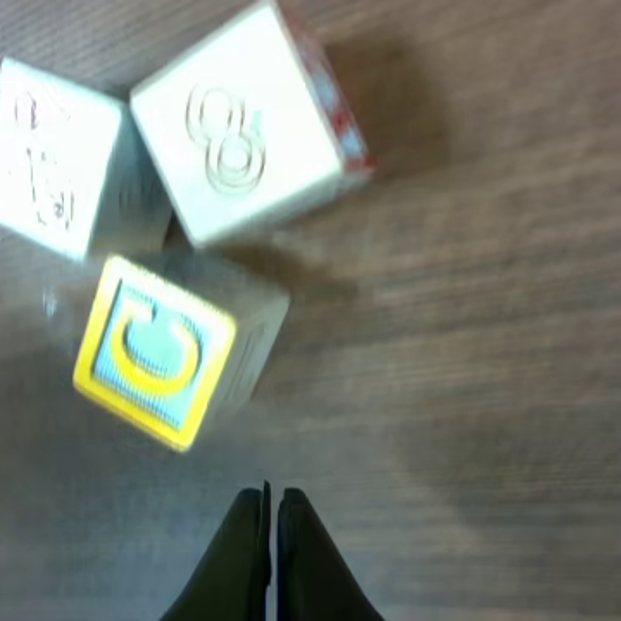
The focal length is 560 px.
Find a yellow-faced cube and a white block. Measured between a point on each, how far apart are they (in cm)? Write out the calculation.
Yellow-faced cube: pixel (183, 325), depth: about 10.2 cm
White block: pixel (68, 188), depth: about 10.6 cm
Offset across the image: about 3.4 cm
Depth offset = 10.6 - 10.2 = 0.4 cm
Total distance = sqrt(offset across the image^2 + depth offset^2) = sqrt(3.4^2 + 0.4^2) = 3.4 cm
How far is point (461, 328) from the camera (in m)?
0.114
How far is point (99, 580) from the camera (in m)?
0.163
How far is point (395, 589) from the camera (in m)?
0.130
